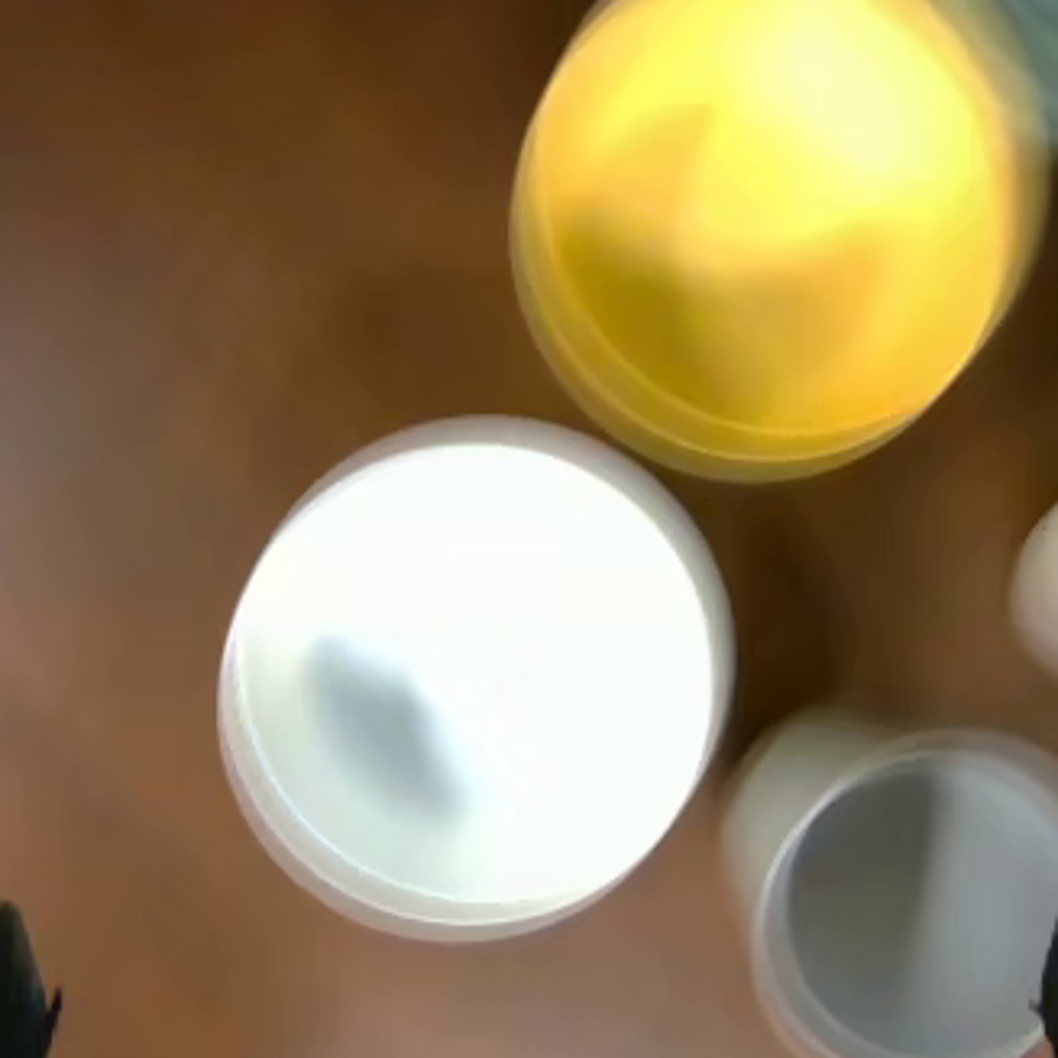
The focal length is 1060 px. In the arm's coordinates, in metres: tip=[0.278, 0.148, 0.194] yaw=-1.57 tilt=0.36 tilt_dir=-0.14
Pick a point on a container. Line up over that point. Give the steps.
Container: at (477, 658)
Going straight down, the gripper lands at: (514, 634)
Error right in the picture ≈ -0.010 m
Error up in the picture ≈ -0.007 m
Picture right, in the arm's axes = (cos(yaw), sin(yaw)) = (cos(-1.57), sin(-1.57)) = (0.001, -1.000)
Picture up, in the arm's axes = (-sin(yaw), cos(yaw)) = (1.000, 0.001)
Move = error right × picture right + error up × picture up = -0.010 × (0.001, -1.000) + (-0.007) × (1.000, 0.001) = (-0.007, 0.010) m
Target = tip + move = (0.278, 0.148) + (-0.007, 0.010) = (0.271, 0.158) m
Distance to move = √((-0.007)² + 0.010²) = 0.012 m
Lined up to begin with (within 0.02 m)? 0.012 < 0.02, so yes
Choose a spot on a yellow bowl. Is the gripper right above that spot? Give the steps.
Yellow bowl: at (781, 198)
Going straight down, the gripper lands at: (514, 634)
Error right in the picture ≈ 0.073 m
Error up in the picture ≈ 0.121 m
Picture right, in the arm's axes = (cos(yaw), sin(yaw)) = (cos(-1.57), sin(-1.57)) = (0.001, -1.000)
Picture up, in the arm's axes = (-sin(yaw), cos(yaw)) = (1.000, 0.001)
Move = error right × picture right + error up × picture up = 0.073 × (0.001, -1.000) + 0.121 × (1.000, 0.001) = (0.121, -0.073) m
Target = tip + move = (0.278, 0.148) + (0.121, -0.073) = (0.399, 0.075) m
Distance to move = √(0.121² + (-0.073)²) = 0.141 m
Lined up (within 0.02 m)? 0.141 ≥ 0.02, so no
